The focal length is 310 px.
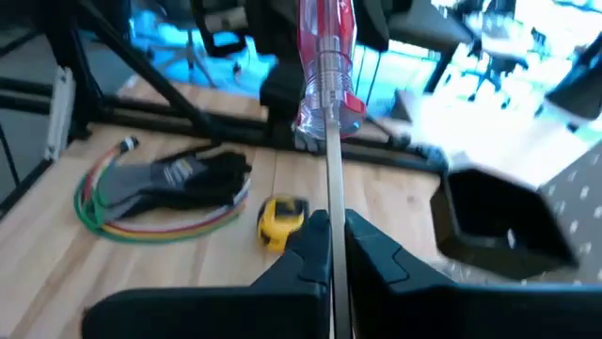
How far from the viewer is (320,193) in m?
0.566

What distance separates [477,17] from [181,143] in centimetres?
213.2

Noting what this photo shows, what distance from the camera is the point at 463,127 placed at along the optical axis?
3.363 feet

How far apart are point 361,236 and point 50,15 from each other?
0.590 meters

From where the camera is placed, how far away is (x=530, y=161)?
0.943 m

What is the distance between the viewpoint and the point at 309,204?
54.1cm

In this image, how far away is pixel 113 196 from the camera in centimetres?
43.1

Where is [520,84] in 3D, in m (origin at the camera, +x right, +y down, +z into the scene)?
(1.975, -0.798, 2.781)

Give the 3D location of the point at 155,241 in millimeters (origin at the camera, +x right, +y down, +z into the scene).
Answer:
(-215, 100, 430)

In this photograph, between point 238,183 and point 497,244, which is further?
point 238,183

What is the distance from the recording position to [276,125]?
59.1 centimetres

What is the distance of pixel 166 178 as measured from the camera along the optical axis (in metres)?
0.479

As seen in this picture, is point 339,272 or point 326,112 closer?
point 339,272

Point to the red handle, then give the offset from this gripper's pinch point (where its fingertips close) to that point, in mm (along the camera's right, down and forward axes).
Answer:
(327, 56), offset (-3, -61, 5)

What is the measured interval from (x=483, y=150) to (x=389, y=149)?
0.443 m

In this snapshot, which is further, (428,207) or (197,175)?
(428,207)

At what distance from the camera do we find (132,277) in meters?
0.390

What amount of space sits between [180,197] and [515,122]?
1.210 metres
